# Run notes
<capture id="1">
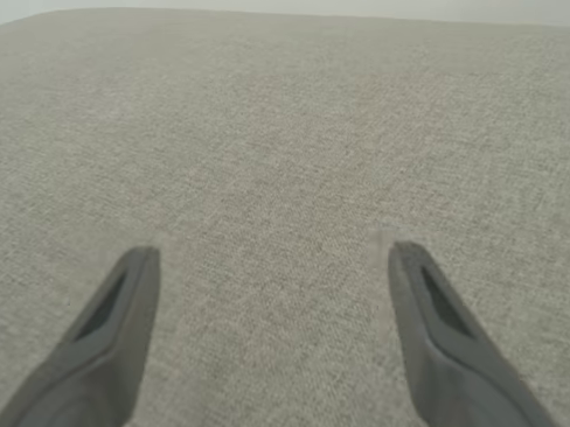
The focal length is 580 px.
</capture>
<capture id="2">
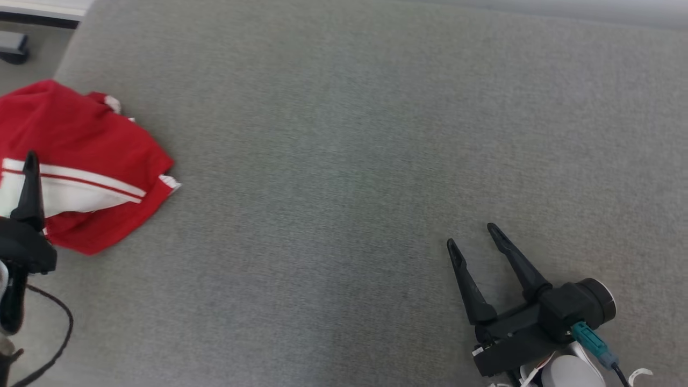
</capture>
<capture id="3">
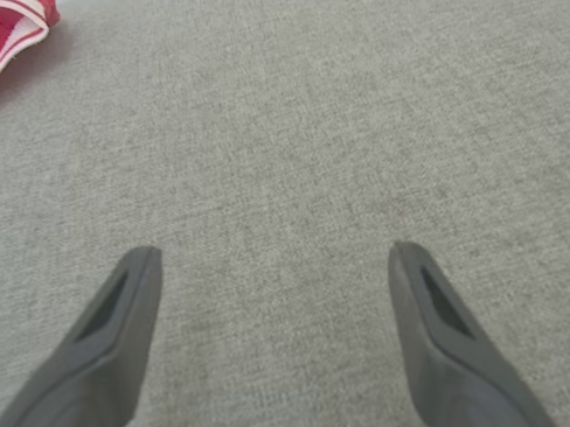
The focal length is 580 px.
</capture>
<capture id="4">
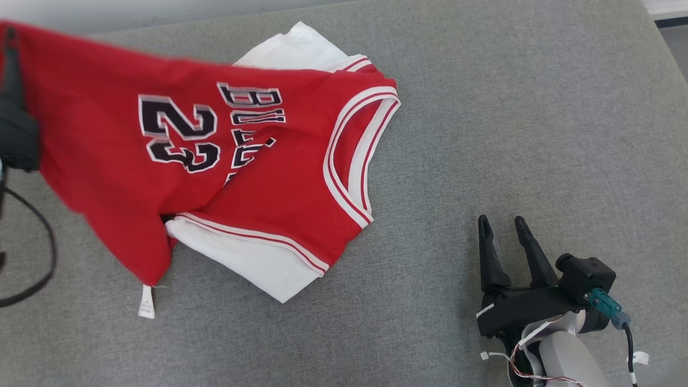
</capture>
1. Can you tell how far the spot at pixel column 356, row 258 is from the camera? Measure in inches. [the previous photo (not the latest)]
5.2 in
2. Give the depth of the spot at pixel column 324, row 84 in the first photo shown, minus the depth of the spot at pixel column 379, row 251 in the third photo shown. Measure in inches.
4.6 in
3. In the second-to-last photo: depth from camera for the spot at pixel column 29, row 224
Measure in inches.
6.6 in
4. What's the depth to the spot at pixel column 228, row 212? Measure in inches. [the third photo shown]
6.0 in
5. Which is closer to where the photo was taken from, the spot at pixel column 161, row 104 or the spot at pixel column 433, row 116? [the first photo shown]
The spot at pixel column 433, row 116
